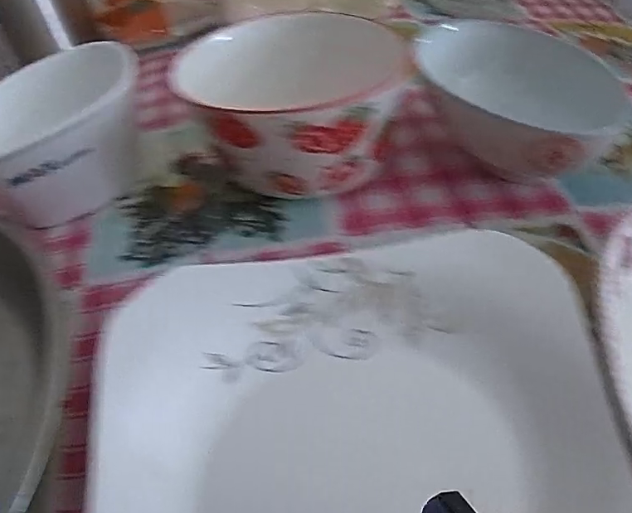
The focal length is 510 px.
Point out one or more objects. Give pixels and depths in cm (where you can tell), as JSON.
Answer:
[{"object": "white square plate", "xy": [344, 486], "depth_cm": 14.9}, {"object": "pale blue bowl", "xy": [518, 99], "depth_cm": 25.5}, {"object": "strawberry bowl", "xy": [294, 99]}, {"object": "white square bowl", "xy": [55, 123]}]

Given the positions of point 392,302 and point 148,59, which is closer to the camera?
point 392,302

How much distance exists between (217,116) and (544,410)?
16.5 cm

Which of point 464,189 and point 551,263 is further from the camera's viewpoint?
point 464,189

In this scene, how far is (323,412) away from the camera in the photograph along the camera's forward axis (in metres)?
0.17

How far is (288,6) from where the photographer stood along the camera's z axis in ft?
1.23

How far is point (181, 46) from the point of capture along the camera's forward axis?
15.54 inches

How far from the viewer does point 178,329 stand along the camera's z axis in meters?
0.17

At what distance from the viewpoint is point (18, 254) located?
199 mm

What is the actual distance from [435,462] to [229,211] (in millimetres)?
153

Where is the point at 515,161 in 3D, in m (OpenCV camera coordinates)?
(0.090, -0.045, 0.215)

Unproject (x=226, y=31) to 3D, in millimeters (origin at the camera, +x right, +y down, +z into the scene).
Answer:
(-43, -126, 260)

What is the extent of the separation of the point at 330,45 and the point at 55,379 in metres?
0.22

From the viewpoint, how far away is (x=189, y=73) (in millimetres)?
237

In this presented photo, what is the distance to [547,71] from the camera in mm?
257

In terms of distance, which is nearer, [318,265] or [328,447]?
[328,447]

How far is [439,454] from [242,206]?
15.1 cm

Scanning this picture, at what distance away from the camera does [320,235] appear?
9.13 inches
